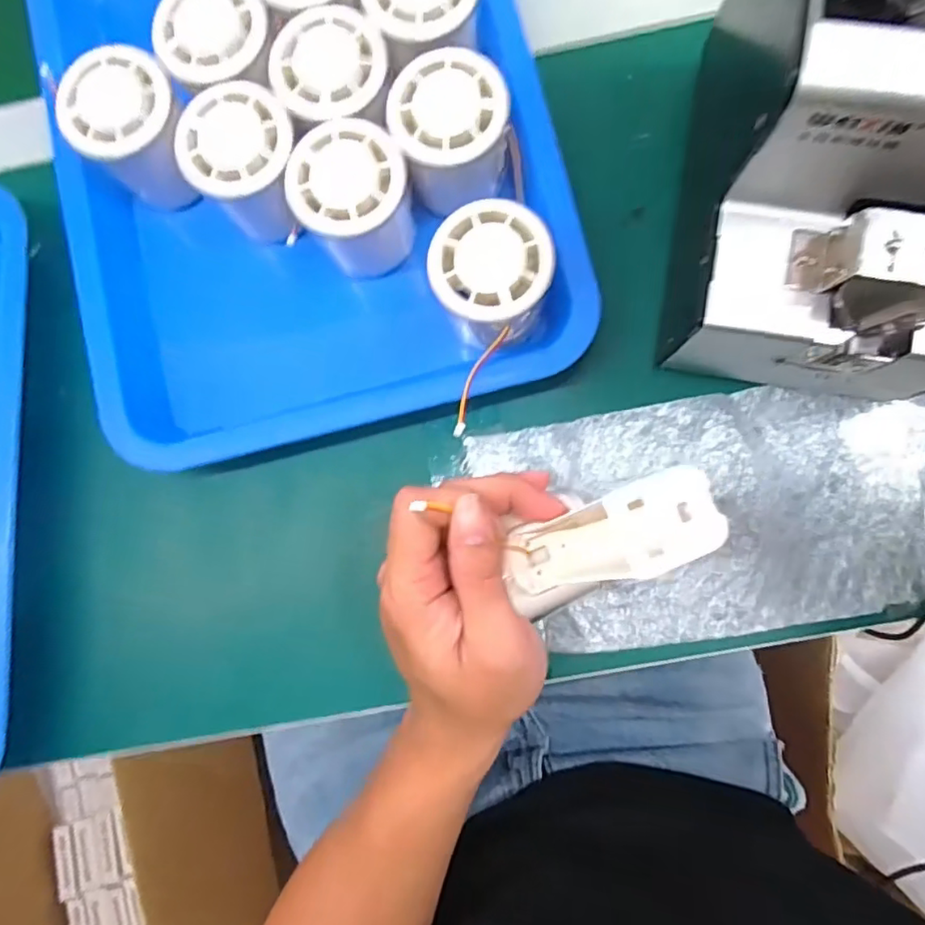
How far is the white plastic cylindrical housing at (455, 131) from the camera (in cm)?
30.6
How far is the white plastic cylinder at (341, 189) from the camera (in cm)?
31.4
